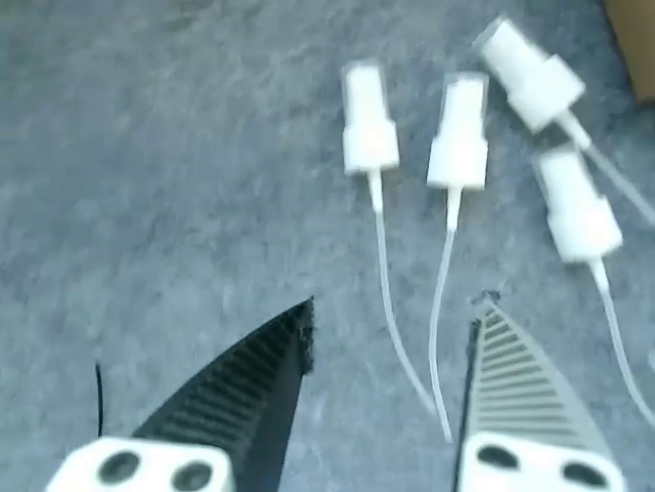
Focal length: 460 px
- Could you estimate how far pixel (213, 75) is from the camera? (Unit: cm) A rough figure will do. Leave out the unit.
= 22
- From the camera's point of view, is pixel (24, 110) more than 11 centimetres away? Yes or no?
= Yes
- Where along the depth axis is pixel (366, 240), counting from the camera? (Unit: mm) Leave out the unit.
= 213
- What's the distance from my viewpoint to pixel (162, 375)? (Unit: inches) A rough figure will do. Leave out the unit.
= 10
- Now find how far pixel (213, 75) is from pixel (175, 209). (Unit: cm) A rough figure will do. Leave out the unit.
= 7
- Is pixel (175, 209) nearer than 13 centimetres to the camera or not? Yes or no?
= No
